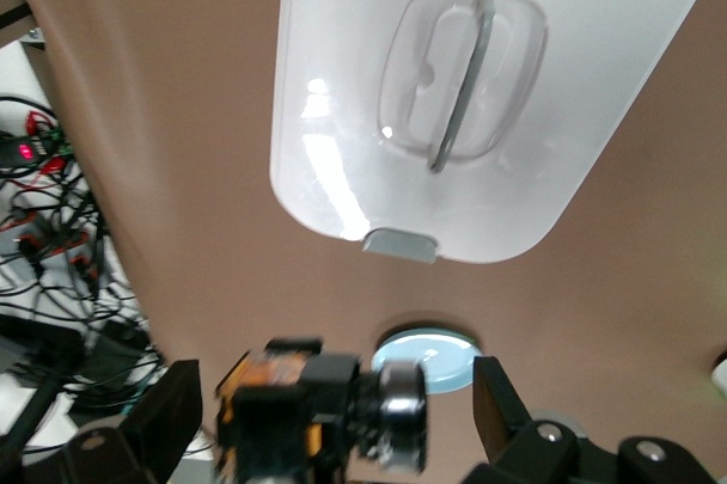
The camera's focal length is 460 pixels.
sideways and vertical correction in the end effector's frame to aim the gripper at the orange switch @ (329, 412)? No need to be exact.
left: 1 centimetre / down: 4 centimetres
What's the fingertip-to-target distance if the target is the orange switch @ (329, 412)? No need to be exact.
6 centimetres
